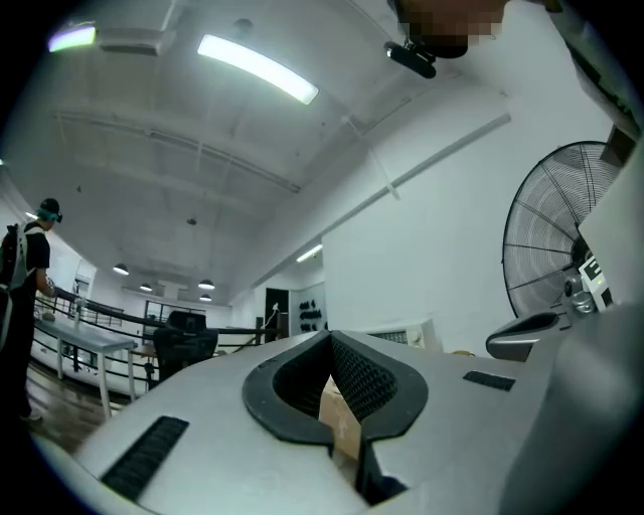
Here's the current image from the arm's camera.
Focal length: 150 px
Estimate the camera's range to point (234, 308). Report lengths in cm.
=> 521.7
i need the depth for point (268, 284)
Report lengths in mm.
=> 4936
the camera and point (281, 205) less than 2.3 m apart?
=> no
